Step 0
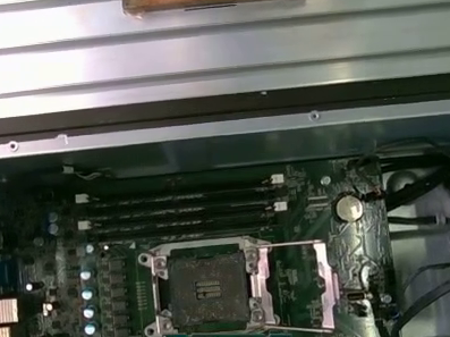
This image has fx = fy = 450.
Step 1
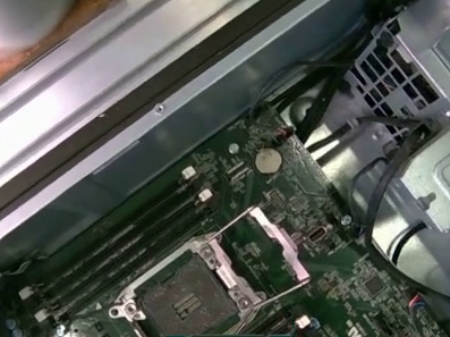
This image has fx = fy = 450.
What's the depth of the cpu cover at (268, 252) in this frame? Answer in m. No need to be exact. 0.34
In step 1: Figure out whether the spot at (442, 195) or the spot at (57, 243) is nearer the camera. spot at (442, 195)
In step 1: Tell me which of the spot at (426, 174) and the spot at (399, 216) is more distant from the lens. spot at (399, 216)
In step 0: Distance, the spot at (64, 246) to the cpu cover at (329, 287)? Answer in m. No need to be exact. 0.20
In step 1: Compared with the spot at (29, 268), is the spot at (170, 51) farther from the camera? yep
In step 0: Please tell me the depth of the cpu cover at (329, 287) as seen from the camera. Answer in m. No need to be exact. 0.29
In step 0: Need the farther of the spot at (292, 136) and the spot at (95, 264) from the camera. spot at (95, 264)
